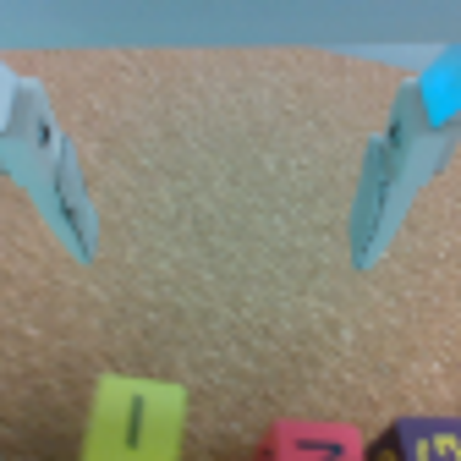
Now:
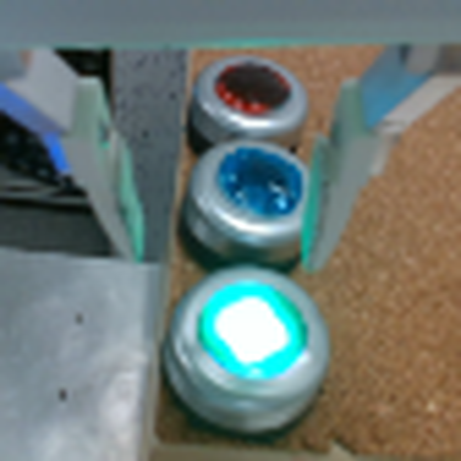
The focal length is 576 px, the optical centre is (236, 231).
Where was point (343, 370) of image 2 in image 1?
out of view
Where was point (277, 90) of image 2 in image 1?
out of view
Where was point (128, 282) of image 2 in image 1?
out of view
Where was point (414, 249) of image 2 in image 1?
[44, 314]
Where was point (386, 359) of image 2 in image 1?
out of view
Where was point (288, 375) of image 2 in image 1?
out of view
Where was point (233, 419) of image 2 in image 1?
out of view
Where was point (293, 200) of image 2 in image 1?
out of view
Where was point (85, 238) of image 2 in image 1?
out of view
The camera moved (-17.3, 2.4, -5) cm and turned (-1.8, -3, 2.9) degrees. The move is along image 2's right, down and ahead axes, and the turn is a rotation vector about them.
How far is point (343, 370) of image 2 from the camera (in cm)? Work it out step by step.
Same point in image 1: out of view, so can't triangulate
Estimated depth ~ 27.2 cm
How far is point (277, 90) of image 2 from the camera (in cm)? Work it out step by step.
Same point in image 1: out of view, so can't triangulate
Estimated depth ~ 33.3 cm
